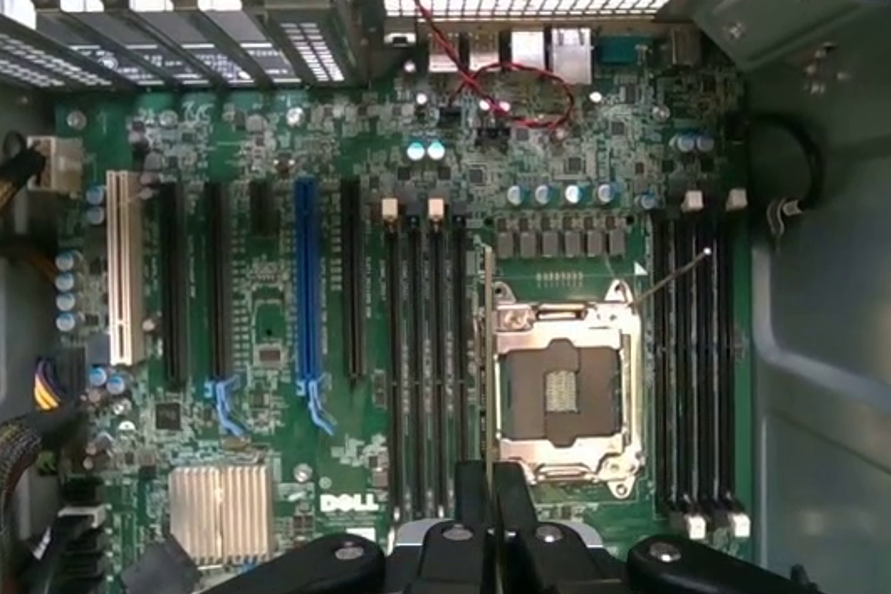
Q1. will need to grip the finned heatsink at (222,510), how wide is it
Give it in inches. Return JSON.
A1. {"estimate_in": 1.8}

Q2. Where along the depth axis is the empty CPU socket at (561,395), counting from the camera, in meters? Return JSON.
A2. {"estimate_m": 0.310}

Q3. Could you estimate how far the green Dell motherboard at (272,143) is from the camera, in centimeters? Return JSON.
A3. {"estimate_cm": 30.8}

